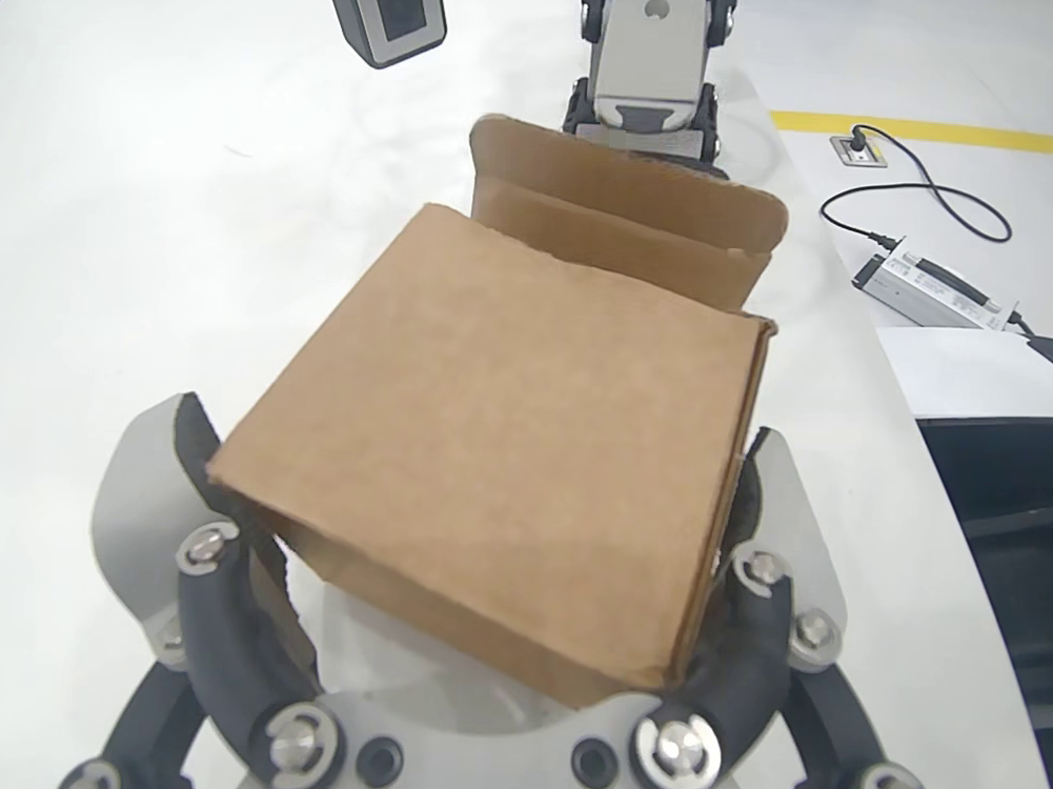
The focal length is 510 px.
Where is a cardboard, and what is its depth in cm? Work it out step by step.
Pixel: (504, 444)
Opposite edges: (308, 342), (738, 470)
Size in the image = √((738 - 308)² + (470 - 342)²) = 449 px
Physical size ≈ 8.8 cm
Depth = focal length · physical size / size in the image = 510 · 8.8 / 449 = 10.0 cm
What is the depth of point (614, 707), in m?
0.062
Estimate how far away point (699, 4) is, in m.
0.102
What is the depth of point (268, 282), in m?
0.215
